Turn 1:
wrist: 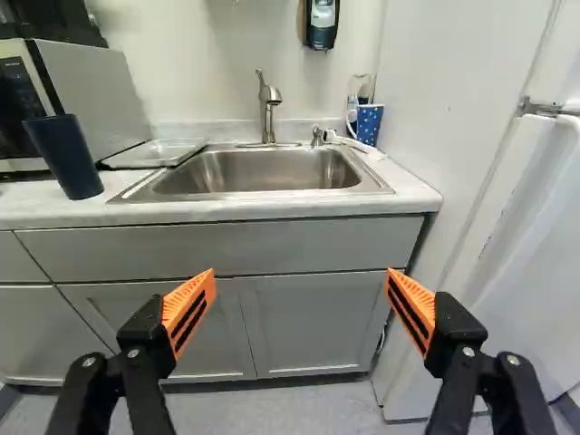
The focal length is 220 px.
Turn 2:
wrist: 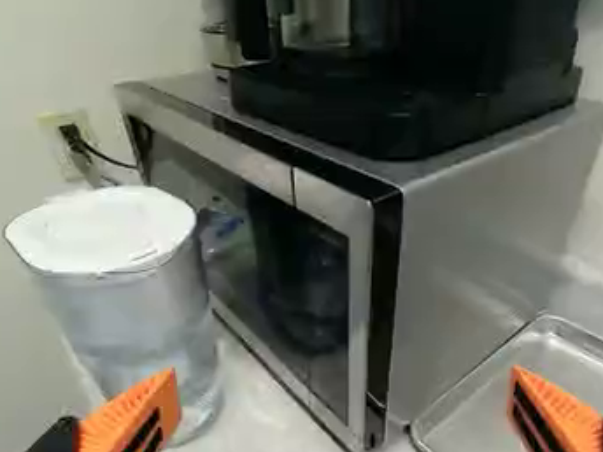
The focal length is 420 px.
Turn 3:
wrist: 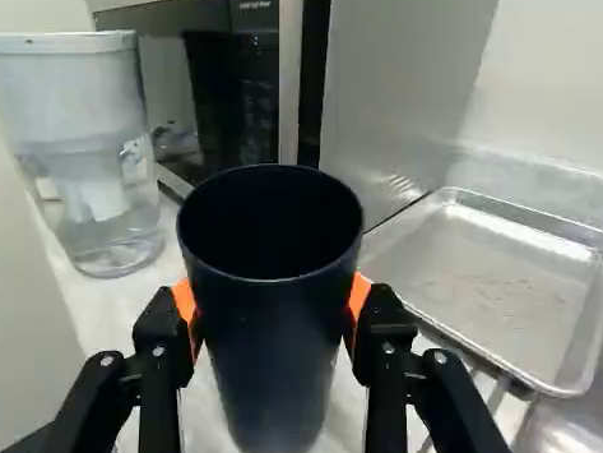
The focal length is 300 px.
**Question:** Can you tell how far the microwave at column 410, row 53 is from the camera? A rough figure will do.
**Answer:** 31 cm.

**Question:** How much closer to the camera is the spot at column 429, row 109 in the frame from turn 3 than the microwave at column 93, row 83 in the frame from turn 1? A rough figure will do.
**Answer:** 19 cm.

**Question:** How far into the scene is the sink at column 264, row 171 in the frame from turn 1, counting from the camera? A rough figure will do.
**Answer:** 81 cm.

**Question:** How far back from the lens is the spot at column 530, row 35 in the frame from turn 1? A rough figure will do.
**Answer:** 25 cm.

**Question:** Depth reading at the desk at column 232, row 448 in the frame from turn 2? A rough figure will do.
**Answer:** 45 cm.

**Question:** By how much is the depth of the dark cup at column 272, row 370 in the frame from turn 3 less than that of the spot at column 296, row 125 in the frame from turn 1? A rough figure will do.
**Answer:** 74 cm.

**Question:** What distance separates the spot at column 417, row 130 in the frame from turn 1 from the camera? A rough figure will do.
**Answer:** 52 cm.

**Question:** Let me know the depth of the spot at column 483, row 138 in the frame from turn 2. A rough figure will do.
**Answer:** 35 cm.

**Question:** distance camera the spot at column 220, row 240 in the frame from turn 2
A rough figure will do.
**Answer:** 50 cm.

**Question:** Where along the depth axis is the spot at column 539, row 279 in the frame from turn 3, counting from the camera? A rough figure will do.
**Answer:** 38 cm.

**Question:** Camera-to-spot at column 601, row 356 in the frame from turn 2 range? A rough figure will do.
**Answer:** 51 cm.

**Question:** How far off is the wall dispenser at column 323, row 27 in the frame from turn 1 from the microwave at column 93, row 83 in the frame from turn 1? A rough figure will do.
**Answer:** 69 cm.

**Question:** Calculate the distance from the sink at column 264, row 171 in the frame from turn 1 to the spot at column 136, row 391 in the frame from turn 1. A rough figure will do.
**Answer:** 77 cm.

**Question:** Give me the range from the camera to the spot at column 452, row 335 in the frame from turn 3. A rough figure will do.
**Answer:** 29 cm.

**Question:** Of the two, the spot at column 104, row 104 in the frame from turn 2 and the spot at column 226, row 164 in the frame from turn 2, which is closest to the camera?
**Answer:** The spot at column 226, row 164 in the frame from turn 2.

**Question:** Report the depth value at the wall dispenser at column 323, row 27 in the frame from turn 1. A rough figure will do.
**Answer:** 65 cm.

